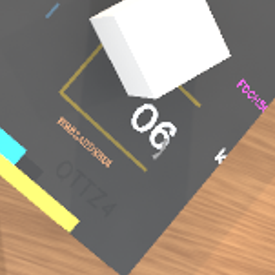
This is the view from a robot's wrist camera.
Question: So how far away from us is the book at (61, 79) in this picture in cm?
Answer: 46.4 centimetres

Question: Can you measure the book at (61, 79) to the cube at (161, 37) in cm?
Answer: 6.3 centimetres

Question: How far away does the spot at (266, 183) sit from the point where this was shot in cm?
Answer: 53.8 centimetres

